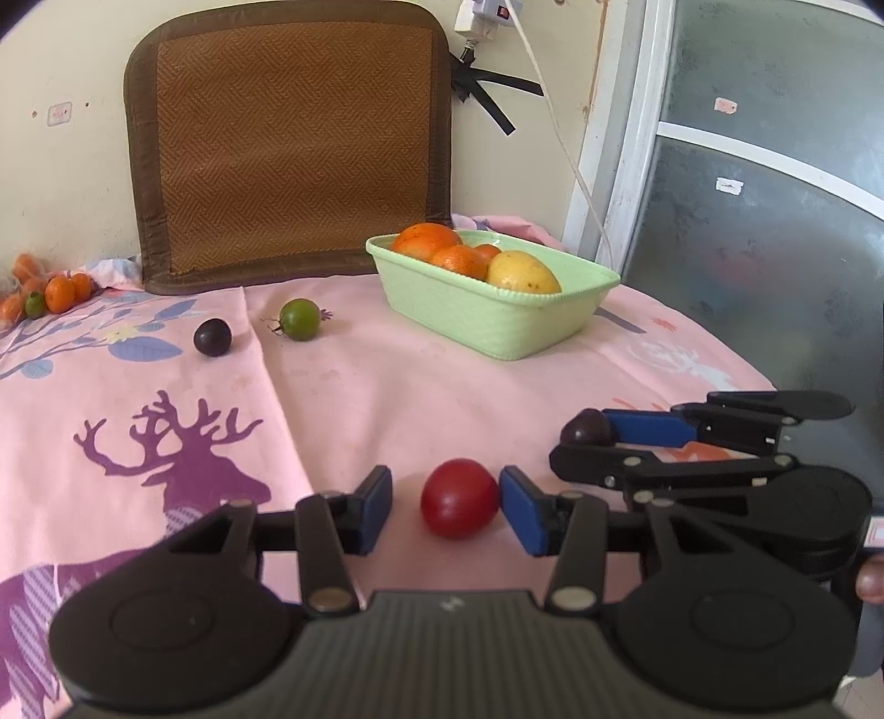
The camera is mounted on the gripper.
Q1. gripper aperture needed for the red fruit at <459, 497>?
A. 5.2 cm
B. 9.6 cm
C. 2.8 cm
A1. C

Q2. Tell me the distance from the viewpoint to the green basket.
A. 48.2 cm
B. 26.2 cm
A2. B

Q3. I'm trying to tell which is farther from the camera, the red fruit at <459, 497> or the green fruit at <300, 319>.
A. the green fruit
B. the red fruit
A3. A

Q4. Distance of the green basket at <496, 327> relative to the green fruit at <300, 319>?
A. 18.7 cm
B. 12.9 cm
C. 6.2 cm
D. 9.0 cm
A4. B

